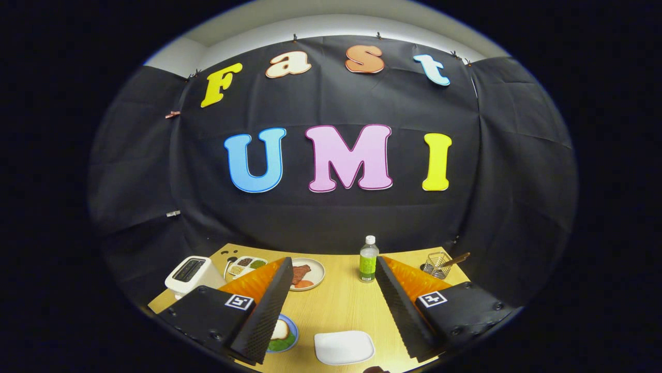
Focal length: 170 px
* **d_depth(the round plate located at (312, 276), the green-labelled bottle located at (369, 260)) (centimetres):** 8.8
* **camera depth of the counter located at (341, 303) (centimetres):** 42.1
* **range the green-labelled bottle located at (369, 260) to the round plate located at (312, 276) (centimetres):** 24.2
